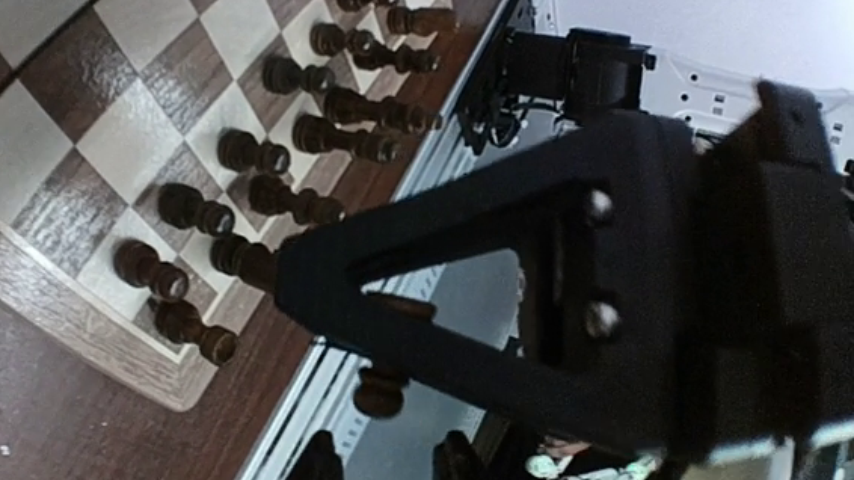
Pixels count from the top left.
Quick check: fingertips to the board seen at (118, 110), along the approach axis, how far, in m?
0.075 meters.
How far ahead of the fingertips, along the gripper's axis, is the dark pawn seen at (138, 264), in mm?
61 millimeters.
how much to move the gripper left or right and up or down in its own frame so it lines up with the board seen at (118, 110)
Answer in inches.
Left: 3.3 inches, up: 2.0 inches.
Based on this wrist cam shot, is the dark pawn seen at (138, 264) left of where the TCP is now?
Yes.
